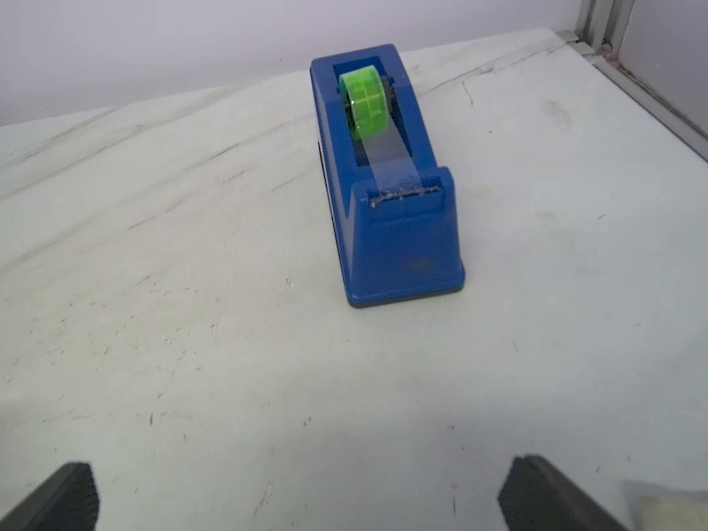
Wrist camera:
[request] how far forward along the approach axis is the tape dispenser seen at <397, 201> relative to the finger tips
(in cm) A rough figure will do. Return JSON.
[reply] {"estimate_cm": 12}
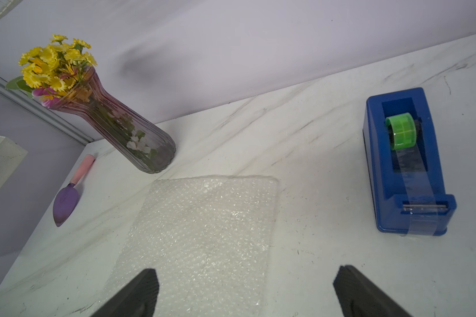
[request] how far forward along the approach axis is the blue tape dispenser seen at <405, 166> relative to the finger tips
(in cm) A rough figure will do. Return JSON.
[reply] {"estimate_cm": 12}
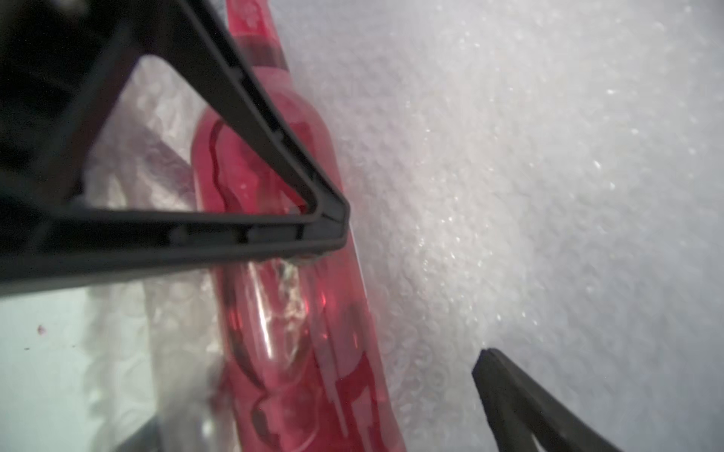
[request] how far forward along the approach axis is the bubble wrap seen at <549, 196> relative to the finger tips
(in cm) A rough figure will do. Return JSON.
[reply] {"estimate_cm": 5}
